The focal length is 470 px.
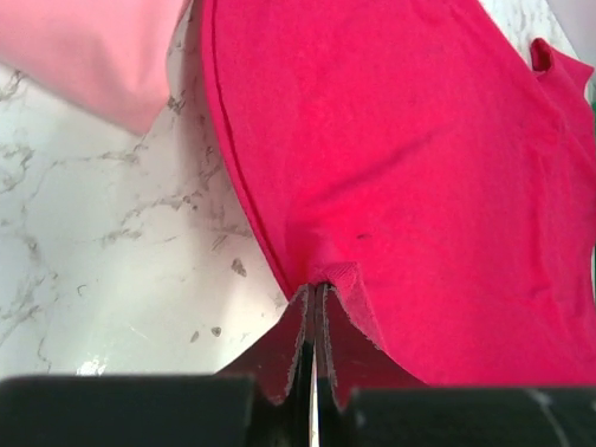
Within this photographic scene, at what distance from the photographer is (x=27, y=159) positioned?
17.8 cm

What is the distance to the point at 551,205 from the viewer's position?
524 millimetres

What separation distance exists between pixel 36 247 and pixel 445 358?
287 millimetres

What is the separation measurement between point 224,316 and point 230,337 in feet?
0.037

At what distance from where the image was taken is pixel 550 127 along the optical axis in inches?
20.01

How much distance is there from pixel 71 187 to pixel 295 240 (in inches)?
4.44

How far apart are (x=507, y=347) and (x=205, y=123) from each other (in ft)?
1.113

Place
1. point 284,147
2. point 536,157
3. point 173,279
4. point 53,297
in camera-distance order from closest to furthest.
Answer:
point 53,297 < point 173,279 < point 284,147 < point 536,157

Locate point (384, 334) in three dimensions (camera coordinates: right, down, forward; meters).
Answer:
(0.058, 0.074, 0.304)

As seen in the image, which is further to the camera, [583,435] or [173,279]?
[173,279]

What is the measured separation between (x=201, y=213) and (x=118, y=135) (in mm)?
50

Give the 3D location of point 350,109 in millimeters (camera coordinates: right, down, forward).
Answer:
(35, -75, 306)

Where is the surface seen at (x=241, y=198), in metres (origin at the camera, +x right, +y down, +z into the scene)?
(-0.026, -0.012, 0.221)

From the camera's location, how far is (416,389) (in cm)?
3.3

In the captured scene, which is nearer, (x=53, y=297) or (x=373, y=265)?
(x=53, y=297)

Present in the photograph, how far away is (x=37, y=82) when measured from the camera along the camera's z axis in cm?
18.4

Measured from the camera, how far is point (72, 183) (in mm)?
188

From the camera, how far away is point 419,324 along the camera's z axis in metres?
0.330

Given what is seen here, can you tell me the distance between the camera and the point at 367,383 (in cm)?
7.4

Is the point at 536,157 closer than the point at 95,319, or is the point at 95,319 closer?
the point at 95,319

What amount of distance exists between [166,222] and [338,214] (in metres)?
0.112

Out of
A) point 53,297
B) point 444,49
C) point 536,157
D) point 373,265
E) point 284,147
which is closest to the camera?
point 53,297

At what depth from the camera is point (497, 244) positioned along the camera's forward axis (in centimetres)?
42.5
